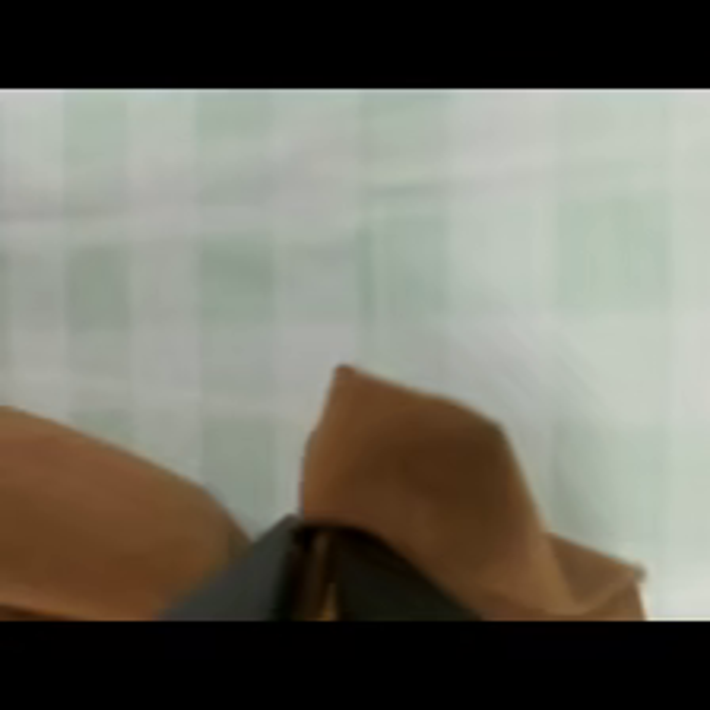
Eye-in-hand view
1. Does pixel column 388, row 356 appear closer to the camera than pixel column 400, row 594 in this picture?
No
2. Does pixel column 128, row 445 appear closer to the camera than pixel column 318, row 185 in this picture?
No
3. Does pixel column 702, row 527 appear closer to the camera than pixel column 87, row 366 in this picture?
Yes
